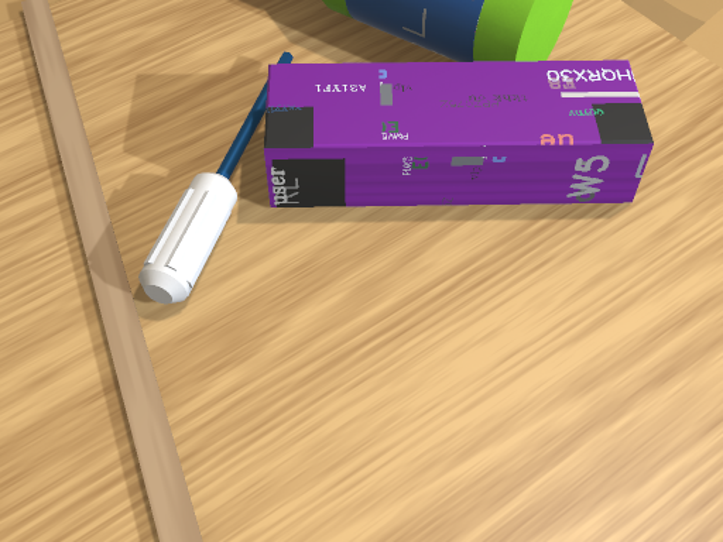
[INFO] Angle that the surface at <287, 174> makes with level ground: 90 degrees
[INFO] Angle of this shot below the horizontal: 53 degrees
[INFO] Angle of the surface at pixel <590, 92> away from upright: 90 degrees
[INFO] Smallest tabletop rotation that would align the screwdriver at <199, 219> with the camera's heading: 17 degrees
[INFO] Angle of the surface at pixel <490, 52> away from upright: 6 degrees
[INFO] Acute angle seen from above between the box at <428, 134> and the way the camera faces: 88 degrees
